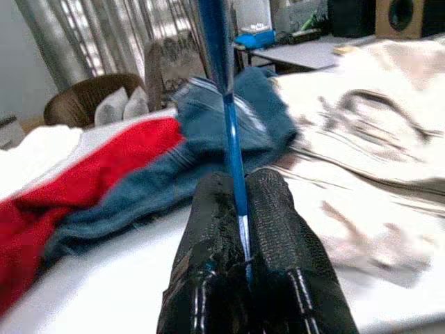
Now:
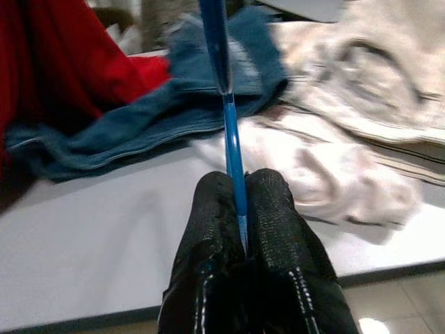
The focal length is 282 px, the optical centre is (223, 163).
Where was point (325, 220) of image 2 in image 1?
[351, 265]
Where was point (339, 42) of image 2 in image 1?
[339, 93]
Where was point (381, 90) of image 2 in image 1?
[386, 134]
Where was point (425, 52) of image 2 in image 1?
[421, 95]
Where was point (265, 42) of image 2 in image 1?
[269, 97]
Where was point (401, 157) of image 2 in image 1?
[417, 196]
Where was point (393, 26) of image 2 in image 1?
[386, 75]
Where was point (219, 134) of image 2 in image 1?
hidden
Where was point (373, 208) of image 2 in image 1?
[398, 251]
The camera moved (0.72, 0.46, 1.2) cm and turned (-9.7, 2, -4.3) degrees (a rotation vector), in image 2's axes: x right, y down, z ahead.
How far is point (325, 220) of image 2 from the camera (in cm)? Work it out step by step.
In image 1: (351, 265)
Lens distortion: small
Corrected for the turn = (351, 265) rotated by (9.7, -2, 4.3) degrees = (328, 221)
Disparity in x = 328 - 325 = 3 px, too small to triangulate
Depth: about 21.1 cm
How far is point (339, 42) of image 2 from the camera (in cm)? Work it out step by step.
In image 1: (339, 93)
Lens distortion: small
Corrected for the turn = (339, 93) rotated by (9.7, -2, 4.3) degrees = (341, 50)
Disparity in y = 50 - 42 = 8 px, too small to triangulate
Depth: about 31.0 cm
